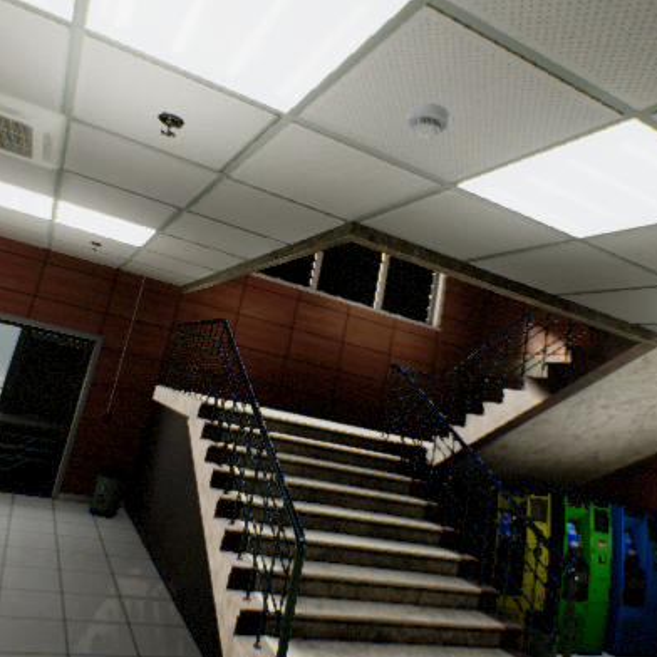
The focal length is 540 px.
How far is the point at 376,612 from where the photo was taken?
4.61 meters

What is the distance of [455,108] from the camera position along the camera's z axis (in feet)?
7.24

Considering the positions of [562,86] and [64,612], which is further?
[64,612]

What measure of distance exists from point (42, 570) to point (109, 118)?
428 centimetres

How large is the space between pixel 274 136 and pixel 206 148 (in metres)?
0.51

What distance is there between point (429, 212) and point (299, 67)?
154 centimetres

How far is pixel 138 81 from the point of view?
92.6 inches

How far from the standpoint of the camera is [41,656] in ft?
12.1

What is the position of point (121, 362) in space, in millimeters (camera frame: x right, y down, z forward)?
(-3073, 477, 7700)

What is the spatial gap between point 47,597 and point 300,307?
18.7 ft

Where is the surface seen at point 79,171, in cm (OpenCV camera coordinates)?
(-188, -119, 374)

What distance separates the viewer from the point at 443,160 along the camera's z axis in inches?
105

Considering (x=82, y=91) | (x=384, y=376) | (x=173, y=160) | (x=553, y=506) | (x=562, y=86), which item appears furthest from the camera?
(x=384, y=376)

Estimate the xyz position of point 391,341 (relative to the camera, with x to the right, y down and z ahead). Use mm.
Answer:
(1085, 161, 10099)

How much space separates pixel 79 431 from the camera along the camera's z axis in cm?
743

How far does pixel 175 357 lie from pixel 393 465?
3417 millimetres

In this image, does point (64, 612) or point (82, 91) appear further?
point (64, 612)

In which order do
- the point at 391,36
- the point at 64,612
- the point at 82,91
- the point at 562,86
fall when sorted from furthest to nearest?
the point at 64,612
the point at 82,91
the point at 562,86
the point at 391,36

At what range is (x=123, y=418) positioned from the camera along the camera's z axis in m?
7.73

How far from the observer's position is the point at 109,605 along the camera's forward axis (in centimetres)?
466

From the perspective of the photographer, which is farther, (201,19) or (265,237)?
(265,237)

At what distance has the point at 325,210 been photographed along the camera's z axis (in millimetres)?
3670

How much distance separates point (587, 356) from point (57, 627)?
5.37 meters
